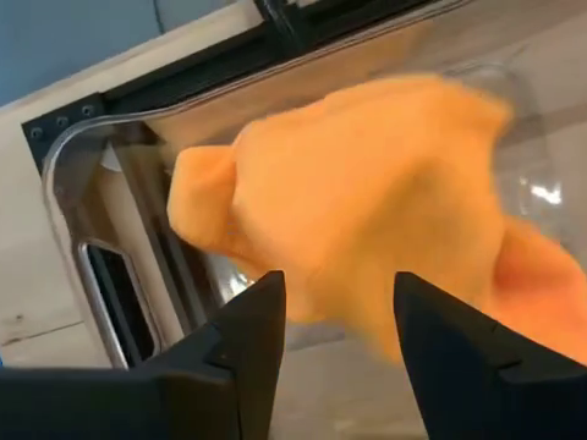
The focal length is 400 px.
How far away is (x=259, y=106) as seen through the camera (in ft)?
0.857

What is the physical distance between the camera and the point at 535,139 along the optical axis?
0.233 meters

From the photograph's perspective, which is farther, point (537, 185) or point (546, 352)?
point (537, 185)

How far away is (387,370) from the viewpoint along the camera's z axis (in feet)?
0.873

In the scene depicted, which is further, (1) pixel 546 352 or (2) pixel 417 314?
(2) pixel 417 314

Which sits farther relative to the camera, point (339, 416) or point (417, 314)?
point (339, 416)

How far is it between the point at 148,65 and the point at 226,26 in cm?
5.9

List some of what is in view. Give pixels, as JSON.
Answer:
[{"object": "orange towel", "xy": [379, 232]}, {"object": "clear basket", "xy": [80, 194]}]

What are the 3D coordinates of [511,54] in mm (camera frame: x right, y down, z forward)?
(130, -99, 230)

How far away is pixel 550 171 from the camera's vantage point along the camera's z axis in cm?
23.3

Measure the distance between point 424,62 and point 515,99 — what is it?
0.058 metres

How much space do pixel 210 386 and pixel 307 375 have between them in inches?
9.69

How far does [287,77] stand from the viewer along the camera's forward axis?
0.835 feet

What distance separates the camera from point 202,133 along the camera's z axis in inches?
10.69

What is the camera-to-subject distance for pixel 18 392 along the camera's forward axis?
0.036 m

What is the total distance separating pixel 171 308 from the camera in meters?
0.280

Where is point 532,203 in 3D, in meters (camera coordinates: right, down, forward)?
(0.147, -0.010, 0.237)

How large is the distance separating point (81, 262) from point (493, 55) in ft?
0.967
